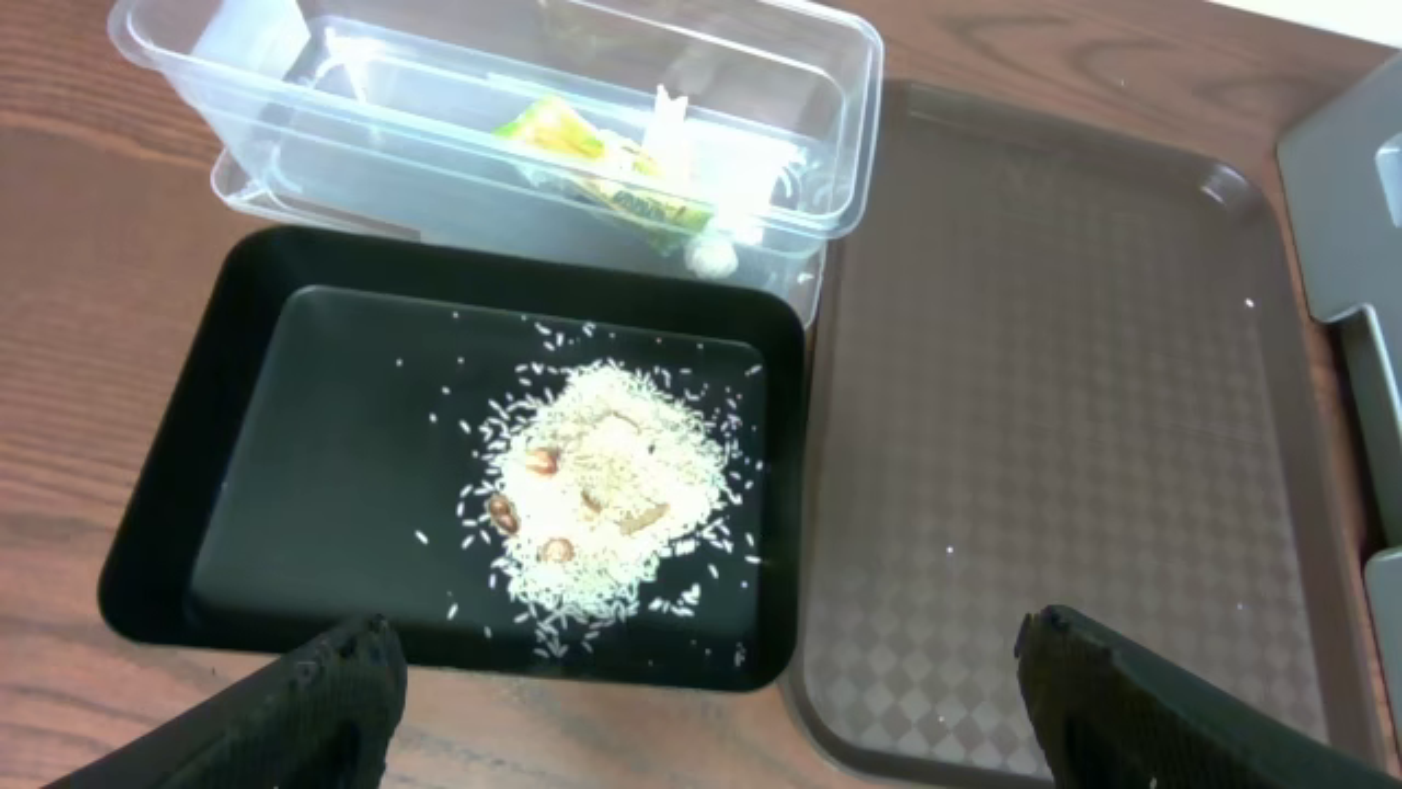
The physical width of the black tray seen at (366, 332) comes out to 190 millimetres.
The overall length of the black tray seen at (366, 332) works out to 275 millimetres.
